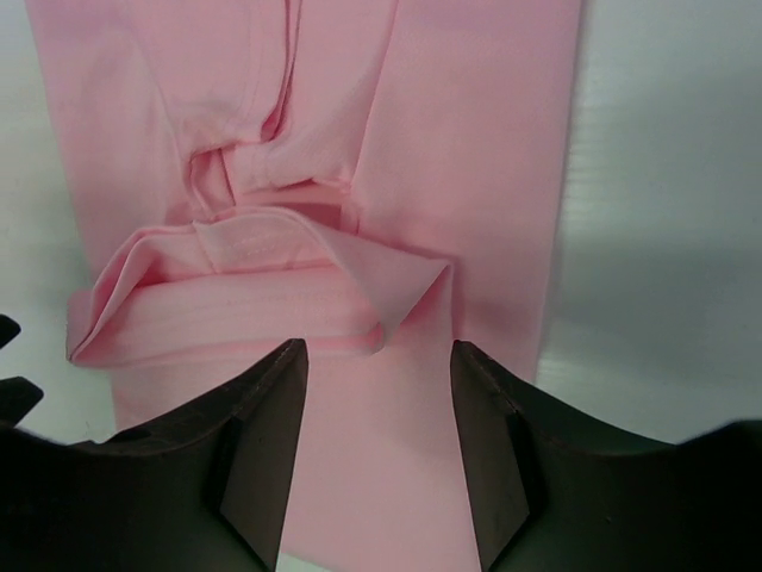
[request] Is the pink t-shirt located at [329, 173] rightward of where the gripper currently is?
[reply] Nope
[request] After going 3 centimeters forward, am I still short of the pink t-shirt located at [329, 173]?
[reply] Yep
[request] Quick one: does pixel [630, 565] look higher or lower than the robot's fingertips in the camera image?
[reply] Lower
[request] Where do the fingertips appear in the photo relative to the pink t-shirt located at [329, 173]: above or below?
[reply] Below
